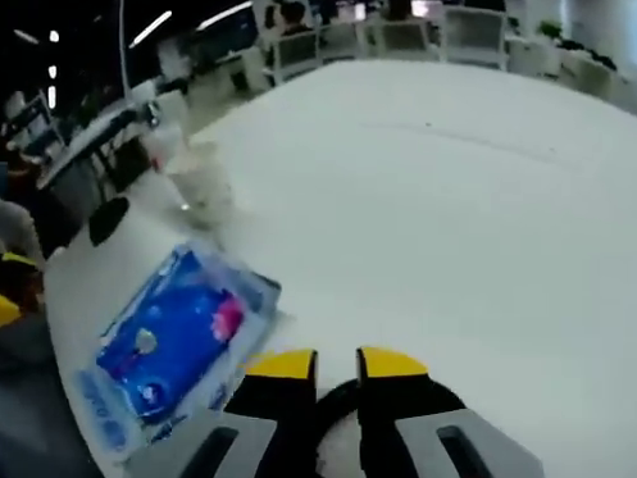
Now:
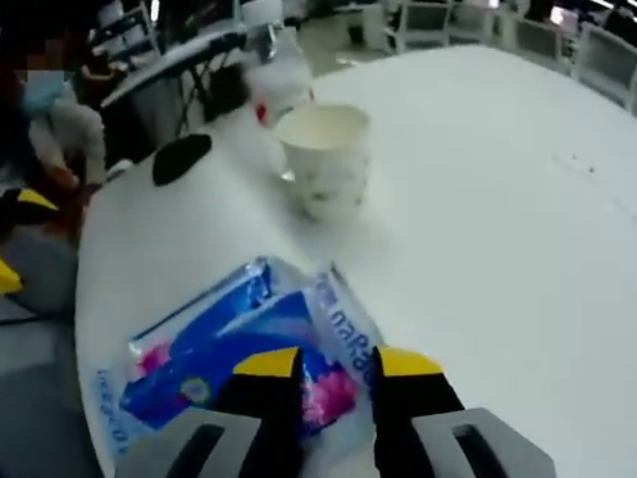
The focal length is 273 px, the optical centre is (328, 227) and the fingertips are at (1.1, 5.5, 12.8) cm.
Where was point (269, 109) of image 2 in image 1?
[160, 159]
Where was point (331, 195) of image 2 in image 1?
[208, 201]
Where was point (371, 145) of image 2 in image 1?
[225, 160]
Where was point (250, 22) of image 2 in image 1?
[136, 101]
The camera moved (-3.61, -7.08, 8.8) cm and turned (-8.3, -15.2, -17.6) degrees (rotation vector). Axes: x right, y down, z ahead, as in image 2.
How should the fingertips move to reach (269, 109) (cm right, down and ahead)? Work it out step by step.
Same point in image 1: (160, 159)
Lens distortion: too large to triangulate
Depth ≈ 20.8 cm
Right of the camera ≈ -4.9 cm
Down from the camera ≈ -9.8 cm
Offset = (right, down, depth) − fingertips = (-4.9, -9.8, 20.8) − (1.1, 5.5, 12.8) = (-6.0, -15.3, 8.0) cm
Would the fingertips close on that exact spot? no
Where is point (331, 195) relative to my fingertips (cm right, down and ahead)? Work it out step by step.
Same point in image 1: (208, 201)
Lens distortion: too large to triangulate
Depth ≈ 19.3 cm
Right of the camera = (x − centre x) × depth / focal length = (331 − 328) × 19.3 / 273 = 0.2 cm
Down from the camera = (y − centre y) × depth / focal length = (195 − 227) × 19.3 / 273 = -2.3 cm
Offset = (right, down, depth) − fingertips = (0.2, -2.3, 19.3) − (1.1, 5.5, 12.8) = (-0.9, -7.8, 6.5) cm
Would the fingertips close on that exact spot? no
